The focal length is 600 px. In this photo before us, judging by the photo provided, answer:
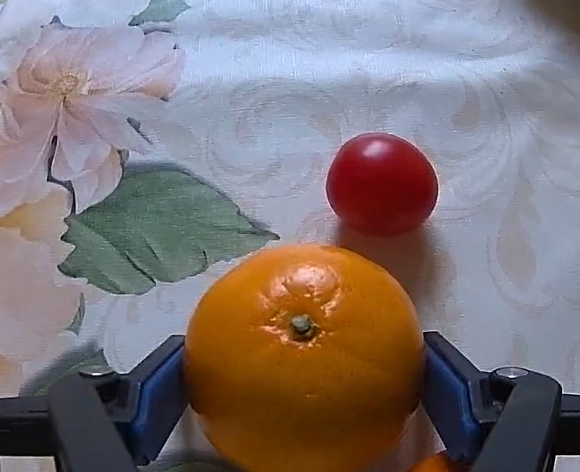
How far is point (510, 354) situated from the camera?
162mm

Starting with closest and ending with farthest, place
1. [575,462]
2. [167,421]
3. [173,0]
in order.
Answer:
[167,421]
[575,462]
[173,0]

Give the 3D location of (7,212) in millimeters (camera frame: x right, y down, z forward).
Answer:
(-98, -7, 191)

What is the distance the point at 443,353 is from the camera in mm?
123

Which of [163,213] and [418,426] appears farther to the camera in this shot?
[163,213]

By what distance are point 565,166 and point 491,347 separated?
0.072m

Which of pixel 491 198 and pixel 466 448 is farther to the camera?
pixel 491 198

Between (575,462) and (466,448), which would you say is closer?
(466,448)

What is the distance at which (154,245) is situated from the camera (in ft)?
0.603

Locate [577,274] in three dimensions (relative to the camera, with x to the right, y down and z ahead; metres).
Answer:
(0.089, 0.013, 0.171)

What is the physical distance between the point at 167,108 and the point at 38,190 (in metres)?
0.054

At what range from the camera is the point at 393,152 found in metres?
0.167

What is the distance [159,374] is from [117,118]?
12.0 centimetres

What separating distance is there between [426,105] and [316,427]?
0.129 meters

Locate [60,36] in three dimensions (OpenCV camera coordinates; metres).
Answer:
(-0.098, -0.083, 0.231)

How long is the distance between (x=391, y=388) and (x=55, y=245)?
12.1 cm

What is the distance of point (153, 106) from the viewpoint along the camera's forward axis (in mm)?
209

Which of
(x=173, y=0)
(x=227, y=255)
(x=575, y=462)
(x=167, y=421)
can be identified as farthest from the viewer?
(x=173, y=0)

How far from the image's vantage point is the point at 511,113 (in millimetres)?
201

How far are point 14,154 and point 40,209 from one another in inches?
1.11

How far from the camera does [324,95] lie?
0.682 ft

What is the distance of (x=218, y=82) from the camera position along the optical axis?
0.213m

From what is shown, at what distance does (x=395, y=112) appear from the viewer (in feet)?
0.666
